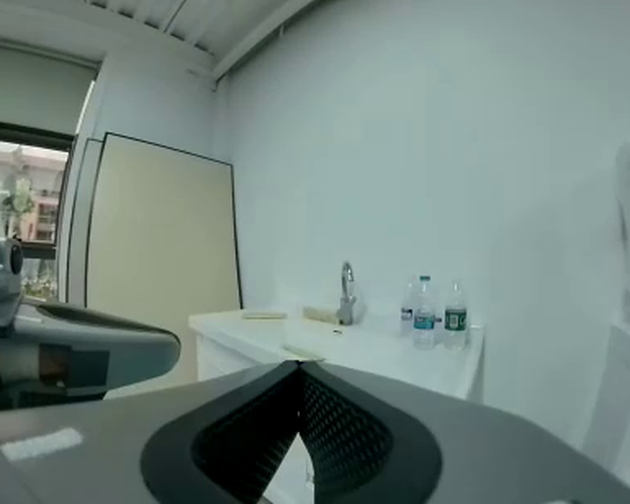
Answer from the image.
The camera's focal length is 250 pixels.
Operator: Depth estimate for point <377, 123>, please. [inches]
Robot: Approximately 39 in
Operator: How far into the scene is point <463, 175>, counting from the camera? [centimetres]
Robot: Approximately 78 cm
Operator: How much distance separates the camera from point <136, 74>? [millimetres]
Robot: Approximately 1416 mm
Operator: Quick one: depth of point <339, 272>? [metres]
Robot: Approximately 1.10 m
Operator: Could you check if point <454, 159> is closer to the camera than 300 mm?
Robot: No
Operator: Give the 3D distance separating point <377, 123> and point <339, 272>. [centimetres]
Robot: Approximately 69 cm
